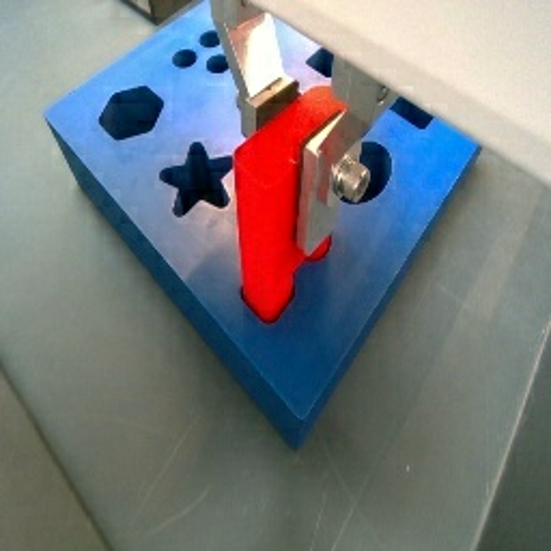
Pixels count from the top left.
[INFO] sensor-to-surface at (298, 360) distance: 0.154 m
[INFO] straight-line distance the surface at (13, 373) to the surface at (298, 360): 0.177 m
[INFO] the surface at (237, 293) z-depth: 0.169 m
